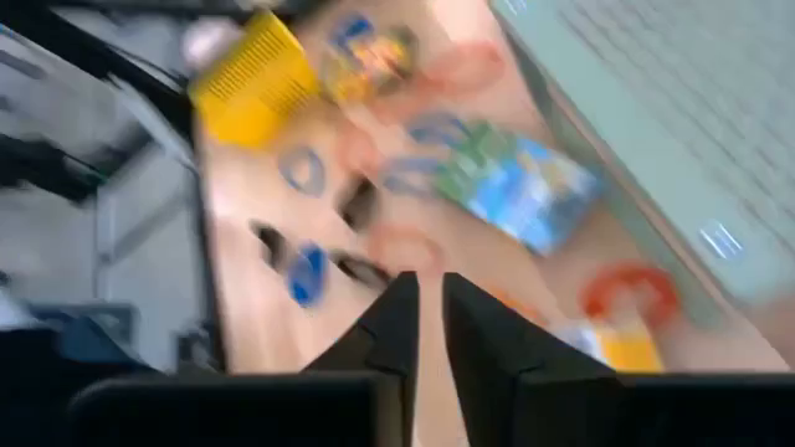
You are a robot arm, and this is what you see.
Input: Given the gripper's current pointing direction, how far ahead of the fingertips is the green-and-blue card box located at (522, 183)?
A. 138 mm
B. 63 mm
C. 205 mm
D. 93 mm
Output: C.
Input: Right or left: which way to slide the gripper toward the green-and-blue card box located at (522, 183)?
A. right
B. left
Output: A.
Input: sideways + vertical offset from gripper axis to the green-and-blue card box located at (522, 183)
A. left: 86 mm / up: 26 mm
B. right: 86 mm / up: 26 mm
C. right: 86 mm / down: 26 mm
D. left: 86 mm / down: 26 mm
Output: C.
